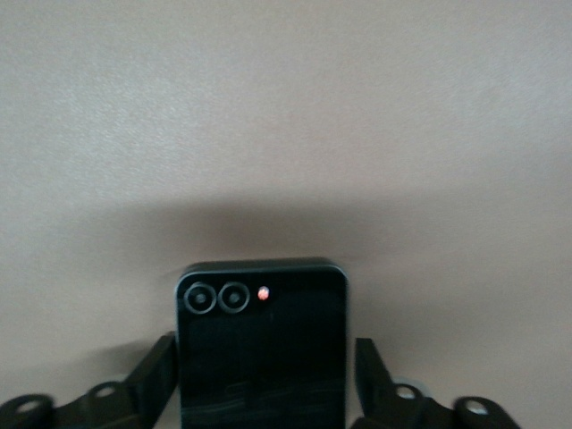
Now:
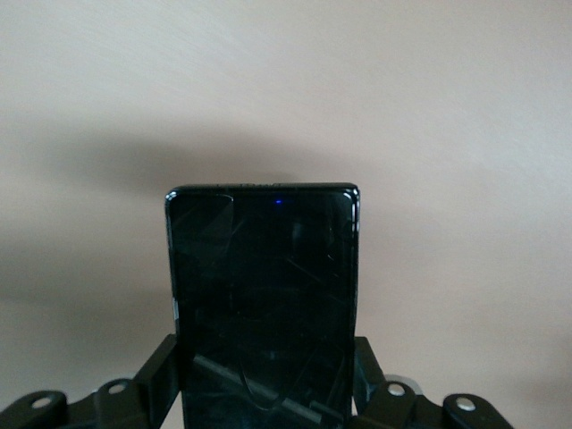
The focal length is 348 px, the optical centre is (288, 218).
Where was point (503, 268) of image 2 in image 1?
[510, 136]
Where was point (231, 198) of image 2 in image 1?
moved
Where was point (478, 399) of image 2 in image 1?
on the gripper
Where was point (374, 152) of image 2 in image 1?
[190, 26]
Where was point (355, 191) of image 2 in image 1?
moved
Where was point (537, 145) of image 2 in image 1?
out of view
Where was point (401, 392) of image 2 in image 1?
on the gripper
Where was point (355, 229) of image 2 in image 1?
moved
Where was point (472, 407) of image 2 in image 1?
on the gripper
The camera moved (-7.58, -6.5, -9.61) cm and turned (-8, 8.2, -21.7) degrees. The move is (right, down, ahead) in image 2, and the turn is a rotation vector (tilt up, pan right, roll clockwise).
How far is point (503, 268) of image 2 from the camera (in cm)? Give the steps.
Same point in image 1: (510, 136)
Lens distortion: small
Without the rotation = (510, 136) rotated by (8, -8.2, 21.7) degrees = (473, 168)
Parallax in y = 168 - 268 = -100 px
Pixels from centre = 168 - 218 = -50 px
Depth = (focal length × move down - pixels from centre × move ahead) / parallax = (348 × (-6.5) - (-50) × (-9.61)) / (-100) = (-2262 - 480.5) / (-100) = -2742.5 / (-100) = 27.4 cm
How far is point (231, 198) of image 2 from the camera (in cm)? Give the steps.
Same point in image 1: it moved, so can't triangulate
Depth ≈ 12.8 cm
